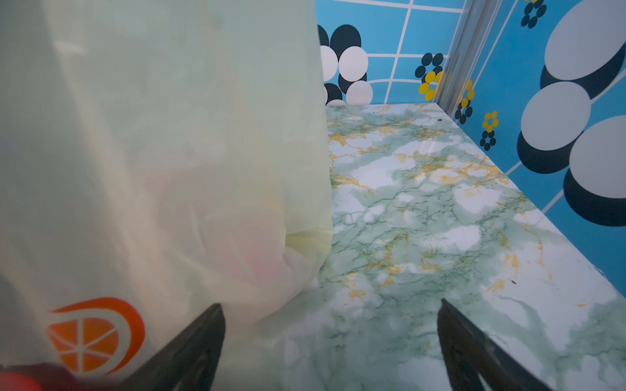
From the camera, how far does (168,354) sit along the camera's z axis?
0.062m

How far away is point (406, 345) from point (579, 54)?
0.349 metres

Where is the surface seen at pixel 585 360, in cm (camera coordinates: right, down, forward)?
(17.4, 11.0, 14.8)

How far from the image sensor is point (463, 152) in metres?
0.311

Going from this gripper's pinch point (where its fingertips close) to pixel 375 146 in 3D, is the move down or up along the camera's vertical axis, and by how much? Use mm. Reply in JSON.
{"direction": "up", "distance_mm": 110}

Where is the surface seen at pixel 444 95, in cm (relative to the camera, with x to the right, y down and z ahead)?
(22.4, -17.5, 42.9)

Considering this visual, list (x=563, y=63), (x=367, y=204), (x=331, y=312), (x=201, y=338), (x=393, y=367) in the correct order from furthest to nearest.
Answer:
(x=563, y=63), (x=367, y=204), (x=331, y=312), (x=393, y=367), (x=201, y=338)

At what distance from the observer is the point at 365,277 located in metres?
0.184

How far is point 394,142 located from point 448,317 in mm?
265

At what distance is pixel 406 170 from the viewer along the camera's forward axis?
0.915 ft

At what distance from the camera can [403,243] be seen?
207 mm

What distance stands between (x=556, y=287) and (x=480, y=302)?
0.072m

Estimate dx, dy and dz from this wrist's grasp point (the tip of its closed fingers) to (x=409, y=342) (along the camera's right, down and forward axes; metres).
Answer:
(0.056, 0.050, 0.059)

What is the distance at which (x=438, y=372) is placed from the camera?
0.143 m

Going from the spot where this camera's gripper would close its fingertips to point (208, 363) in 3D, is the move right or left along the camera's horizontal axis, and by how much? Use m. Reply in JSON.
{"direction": "left", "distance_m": 0.045}

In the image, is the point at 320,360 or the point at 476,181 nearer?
the point at 320,360

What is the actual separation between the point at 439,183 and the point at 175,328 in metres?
0.272

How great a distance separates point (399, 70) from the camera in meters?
0.414

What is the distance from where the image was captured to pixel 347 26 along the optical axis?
36.2cm

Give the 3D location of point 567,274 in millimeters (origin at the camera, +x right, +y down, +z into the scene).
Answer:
(207, 69, 190)

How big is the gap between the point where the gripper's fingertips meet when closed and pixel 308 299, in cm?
8.4

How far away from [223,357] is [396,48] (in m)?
0.461

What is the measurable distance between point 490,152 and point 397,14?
26.5cm

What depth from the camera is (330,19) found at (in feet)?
1.163

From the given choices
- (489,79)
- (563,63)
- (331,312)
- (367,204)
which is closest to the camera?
(331,312)

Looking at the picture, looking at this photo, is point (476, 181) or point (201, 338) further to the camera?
point (476, 181)
